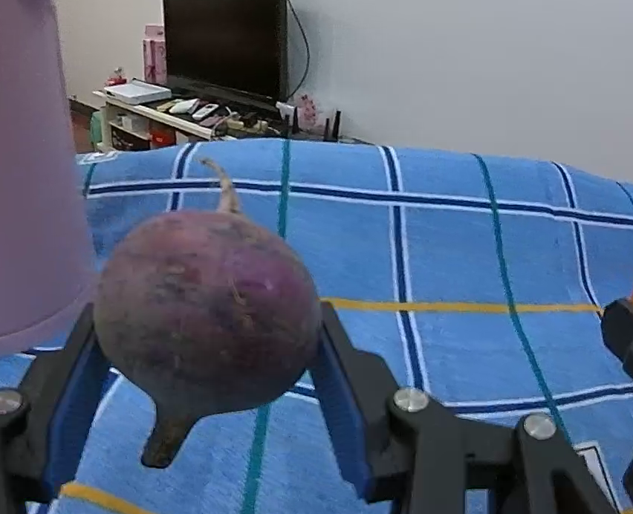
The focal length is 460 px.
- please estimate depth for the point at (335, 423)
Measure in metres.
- About 0.092 metres.
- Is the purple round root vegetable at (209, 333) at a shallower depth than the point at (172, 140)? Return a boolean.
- True
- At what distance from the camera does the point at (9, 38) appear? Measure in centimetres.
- The camera is 14.9 centimetres from the point at (9, 38).
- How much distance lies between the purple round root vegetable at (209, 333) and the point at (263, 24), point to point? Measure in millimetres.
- 1735 millimetres
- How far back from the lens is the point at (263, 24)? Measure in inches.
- 61.5 inches.
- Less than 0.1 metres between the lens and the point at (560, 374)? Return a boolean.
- False
